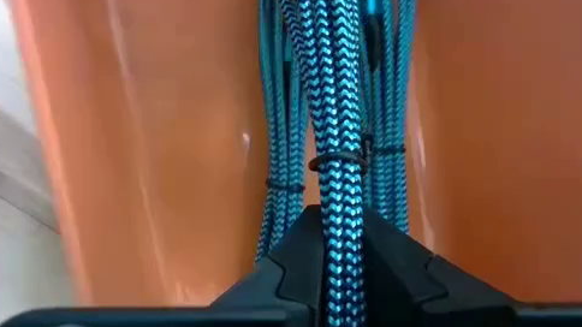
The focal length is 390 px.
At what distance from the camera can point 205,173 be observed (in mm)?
144

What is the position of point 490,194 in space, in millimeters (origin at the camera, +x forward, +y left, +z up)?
(142, -74, -11)

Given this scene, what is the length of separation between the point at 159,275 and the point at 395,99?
4.14 inches

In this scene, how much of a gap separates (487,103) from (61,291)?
16.2 centimetres

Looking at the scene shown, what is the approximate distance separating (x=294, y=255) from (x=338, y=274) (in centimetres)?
1.2

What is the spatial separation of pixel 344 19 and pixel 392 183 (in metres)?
0.064

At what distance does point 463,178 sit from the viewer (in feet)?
0.498

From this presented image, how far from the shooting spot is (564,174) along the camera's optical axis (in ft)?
0.382

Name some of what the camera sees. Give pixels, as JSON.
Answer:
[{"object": "blue cable", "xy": [328, 89]}]

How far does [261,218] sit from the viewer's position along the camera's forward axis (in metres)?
0.148

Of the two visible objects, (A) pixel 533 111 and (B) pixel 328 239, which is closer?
(B) pixel 328 239

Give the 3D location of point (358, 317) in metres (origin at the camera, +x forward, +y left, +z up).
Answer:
(0.081, -0.014, -0.032)

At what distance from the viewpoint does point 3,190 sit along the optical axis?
0.434 ft

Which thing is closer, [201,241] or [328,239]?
[328,239]

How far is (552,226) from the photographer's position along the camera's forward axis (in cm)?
12.3

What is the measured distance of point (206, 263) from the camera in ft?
0.477

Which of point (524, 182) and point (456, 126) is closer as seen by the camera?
point (524, 182)

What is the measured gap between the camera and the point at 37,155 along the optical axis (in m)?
0.134
